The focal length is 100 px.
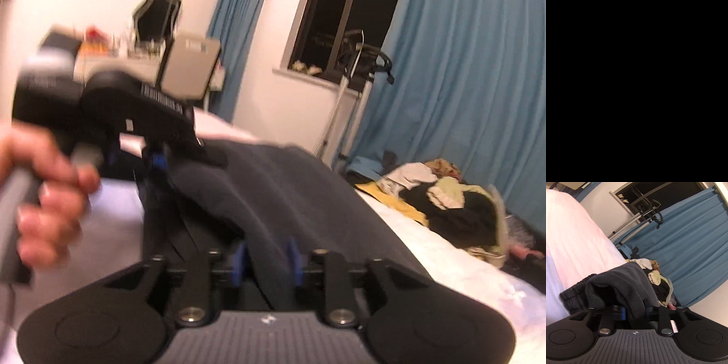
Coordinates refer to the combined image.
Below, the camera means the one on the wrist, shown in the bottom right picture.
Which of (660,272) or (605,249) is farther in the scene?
(660,272)

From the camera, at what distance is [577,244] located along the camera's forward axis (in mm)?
260

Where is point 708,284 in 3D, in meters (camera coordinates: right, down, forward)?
(1.357, 0.207, 1.630)

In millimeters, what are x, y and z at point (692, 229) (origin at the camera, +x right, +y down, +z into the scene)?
(830, -654, 1303)

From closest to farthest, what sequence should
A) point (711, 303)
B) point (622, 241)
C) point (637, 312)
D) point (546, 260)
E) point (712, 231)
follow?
point (637, 312) < point (546, 260) < point (622, 241) < point (712, 231) < point (711, 303)

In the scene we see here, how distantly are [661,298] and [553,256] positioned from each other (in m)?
1.17

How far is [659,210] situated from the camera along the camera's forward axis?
1.36 m

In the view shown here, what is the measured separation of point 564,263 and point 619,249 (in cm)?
100.6

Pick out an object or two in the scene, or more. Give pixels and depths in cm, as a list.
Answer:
- bed (560, 240): 20.1 cm

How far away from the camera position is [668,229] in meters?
1.34

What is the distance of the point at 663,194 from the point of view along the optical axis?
4.130ft

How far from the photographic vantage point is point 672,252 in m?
1.48

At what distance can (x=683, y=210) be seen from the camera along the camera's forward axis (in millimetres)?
1199

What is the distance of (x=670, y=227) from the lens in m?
1.32

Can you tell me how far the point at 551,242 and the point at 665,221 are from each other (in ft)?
4.61

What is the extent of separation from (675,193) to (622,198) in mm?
852

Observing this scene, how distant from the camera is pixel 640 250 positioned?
1497mm

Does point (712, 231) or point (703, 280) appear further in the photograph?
point (703, 280)
